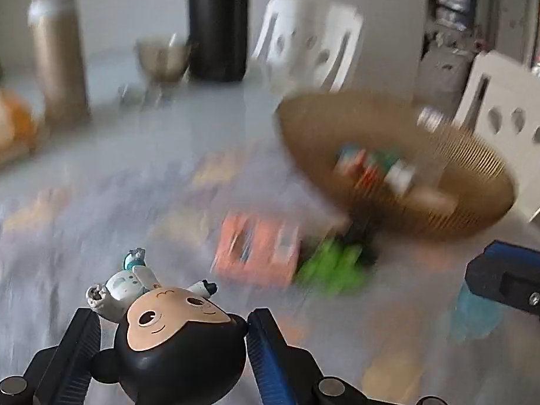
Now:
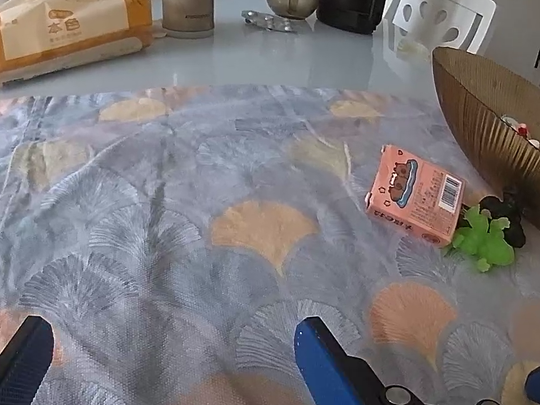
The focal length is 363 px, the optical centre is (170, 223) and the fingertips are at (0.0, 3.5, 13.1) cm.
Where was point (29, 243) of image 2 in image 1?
out of view
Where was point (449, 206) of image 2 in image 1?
[285, 254]
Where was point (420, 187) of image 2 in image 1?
[258, 243]
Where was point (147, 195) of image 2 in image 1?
[46, 294]
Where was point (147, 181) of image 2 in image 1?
[45, 282]
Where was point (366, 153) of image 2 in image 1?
[221, 217]
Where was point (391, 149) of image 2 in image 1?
[230, 216]
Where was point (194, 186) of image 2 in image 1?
[80, 278]
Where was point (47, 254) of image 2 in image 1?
out of view
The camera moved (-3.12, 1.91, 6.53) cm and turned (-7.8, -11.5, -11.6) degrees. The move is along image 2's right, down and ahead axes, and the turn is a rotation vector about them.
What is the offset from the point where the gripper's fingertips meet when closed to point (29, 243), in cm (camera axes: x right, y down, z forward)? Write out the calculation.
Match in image 1: out of view, so can't triangulate
Estimated depth: about 17.9 cm
Right of the camera: about -7.3 cm
Down from the camera: about 1.0 cm
From the fingertips = (right, down, depth) - fingertips = (-7.3, 1.0, 17.9) - (0.0, 3.5, 13.1) = (-7.3, -2.5, 4.8) cm
Would closing now pinch that exact spot? no
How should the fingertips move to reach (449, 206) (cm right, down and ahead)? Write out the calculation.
Match in image 1: (285, 254)
Lens distortion: too large to triangulate
Estimated depth: about 15.8 cm
Right of the camera: about 15.6 cm
Down from the camera: about -0.9 cm
From the fingertips = (right, down, depth) - fingertips = (15.6, -0.9, 15.8) - (0.0, 3.5, 13.1) = (15.6, -4.4, 2.7) cm
Would closing now pinch that exact spot? no
